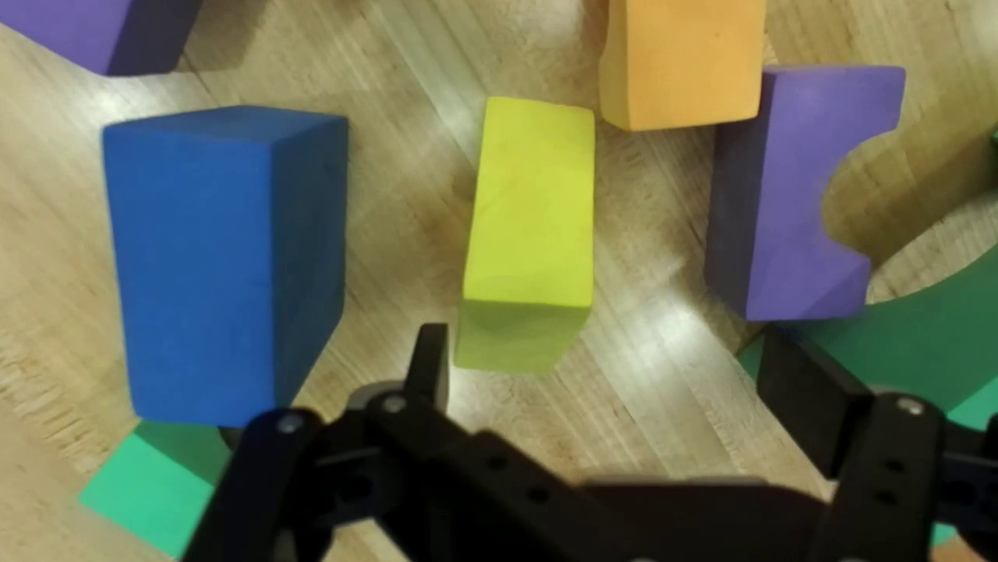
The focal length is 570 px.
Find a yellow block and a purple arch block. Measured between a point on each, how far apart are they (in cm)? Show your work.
Yellow block: at (533, 218), depth ≈ 17.4 cm
Purple arch block: at (810, 179), depth ≈ 16.8 cm
Gap in the image plane ≈ 8.1 cm
Depth gap = 17.4 − 16.8 = 0.6 cm
Total distance = √(gap in the image plane² + depth gap²) = √(8.1² + 0.6²) = 8.1 cm
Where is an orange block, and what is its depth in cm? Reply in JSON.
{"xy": [687, 70], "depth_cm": 15.7}
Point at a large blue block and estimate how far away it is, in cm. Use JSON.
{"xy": [203, 264], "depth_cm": 13.4}
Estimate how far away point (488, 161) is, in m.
0.18
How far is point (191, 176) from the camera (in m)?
0.13
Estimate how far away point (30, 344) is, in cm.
22.6
